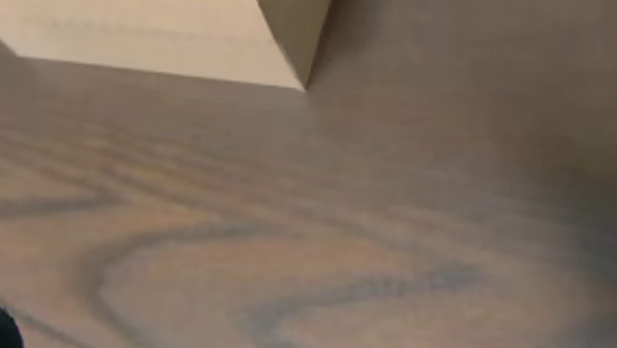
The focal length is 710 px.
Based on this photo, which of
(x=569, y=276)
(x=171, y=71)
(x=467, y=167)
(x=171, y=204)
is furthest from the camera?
(x=171, y=71)

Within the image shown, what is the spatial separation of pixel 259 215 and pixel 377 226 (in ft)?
0.204

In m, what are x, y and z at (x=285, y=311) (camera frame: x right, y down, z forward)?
(-0.010, 0.065, 0.352)

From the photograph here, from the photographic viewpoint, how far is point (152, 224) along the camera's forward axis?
1.267ft

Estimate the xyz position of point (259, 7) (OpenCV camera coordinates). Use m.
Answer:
(-0.021, -0.073, 0.309)

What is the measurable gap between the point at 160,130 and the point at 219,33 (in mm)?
86

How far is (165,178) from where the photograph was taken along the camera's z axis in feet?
1.293

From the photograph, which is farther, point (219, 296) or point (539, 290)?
point (219, 296)

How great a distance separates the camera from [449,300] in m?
0.334

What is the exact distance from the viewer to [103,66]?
0.432 m

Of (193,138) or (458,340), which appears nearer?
(458,340)

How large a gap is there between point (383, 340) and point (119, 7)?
0.658ft

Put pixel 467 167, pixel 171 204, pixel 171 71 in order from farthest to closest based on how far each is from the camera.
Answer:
pixel 171 71 → pixel 171 204 → pixel 467 167

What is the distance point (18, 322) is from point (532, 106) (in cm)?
28.7

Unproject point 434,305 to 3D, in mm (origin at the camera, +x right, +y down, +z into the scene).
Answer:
(59, 61, 335)

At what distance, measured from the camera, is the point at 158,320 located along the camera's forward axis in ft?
1.201

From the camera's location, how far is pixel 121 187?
0.399 meters

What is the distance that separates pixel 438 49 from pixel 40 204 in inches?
9.30

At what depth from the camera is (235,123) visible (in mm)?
396

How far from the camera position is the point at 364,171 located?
1.206ft

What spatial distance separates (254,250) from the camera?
1.204 ft

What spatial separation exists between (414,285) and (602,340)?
3.41 inches

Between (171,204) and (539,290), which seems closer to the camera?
(539,290)
